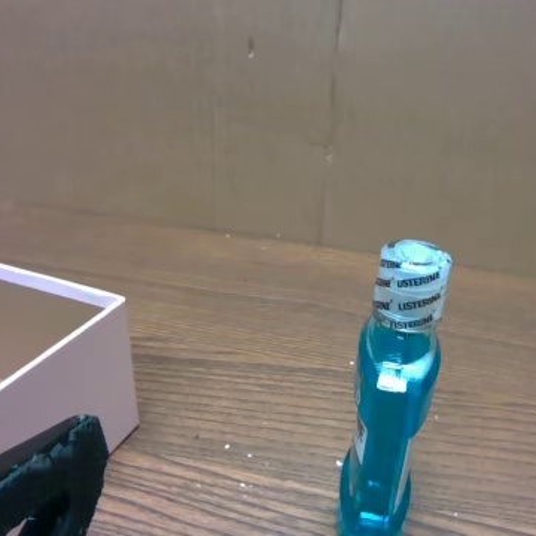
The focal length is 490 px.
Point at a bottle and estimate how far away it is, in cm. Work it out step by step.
Pixel: (399, 350)
Endpoints: (354, 384), (431, 394)
Size in the image = √((431 - 354)² + (394 - 384)²) = 78 px
Real size ≈ 3.3 cm
Depth = focal length × real size / size in the image = 490 × 3.3 / 78 = 20.7 cm
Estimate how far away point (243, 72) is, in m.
0.56
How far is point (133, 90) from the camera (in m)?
0.59
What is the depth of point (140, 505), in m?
0.28
